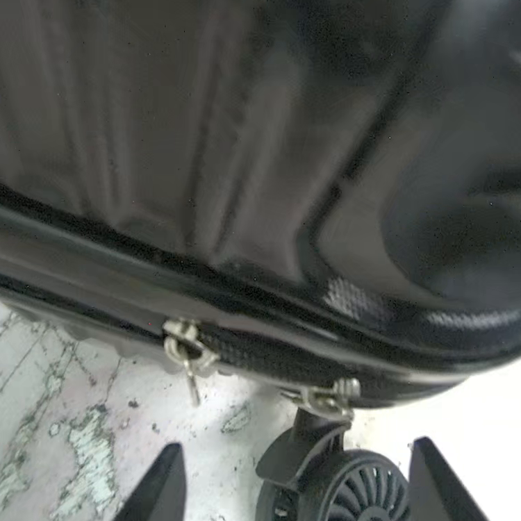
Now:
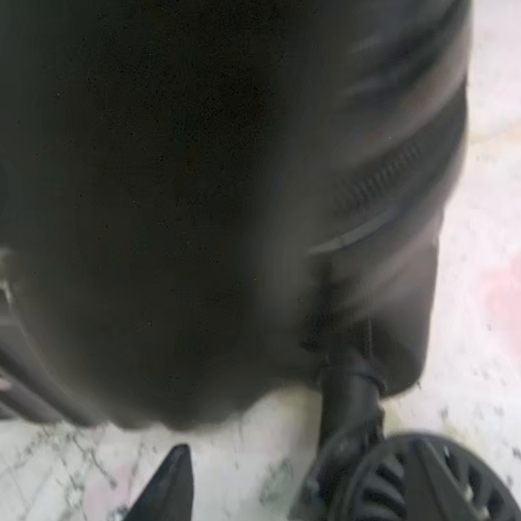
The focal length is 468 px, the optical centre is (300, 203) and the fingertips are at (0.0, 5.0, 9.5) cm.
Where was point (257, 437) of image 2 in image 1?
[225, 383]
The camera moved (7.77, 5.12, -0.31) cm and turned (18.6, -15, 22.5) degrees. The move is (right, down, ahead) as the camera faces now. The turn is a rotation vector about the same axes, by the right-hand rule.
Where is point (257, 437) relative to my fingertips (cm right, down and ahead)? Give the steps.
In image 1: (225, 383)
Lens distortion: small
Corrected for the turn = (225, 383) rotated by (-18.6, 15, -22.5) degrees = (470, 585)
Parallax in x = 470 - 257 = 213 px
Pixels from centre = 470 - 300 = 170 px
Depth = (focal length * move right - pixels from centre * move ahead) / parallax = (468 * 7.77 - 170 * (-0.31)) / 213 = (3636.36 - (-52.7)) / 213 = 3689.06 / 213 = 17.3 cm
Right of the camera ≈ -1.6 cm
Down from the camera ≈ 8.1 cm
Offset = (right, down, depth) - fingertips = (-1.6, 8.1, 17.3) - (0.0, 5.0, 9.5) = (-1.6, 3.1, 7.8) cm
Would the fingertips close on that exact spot? no
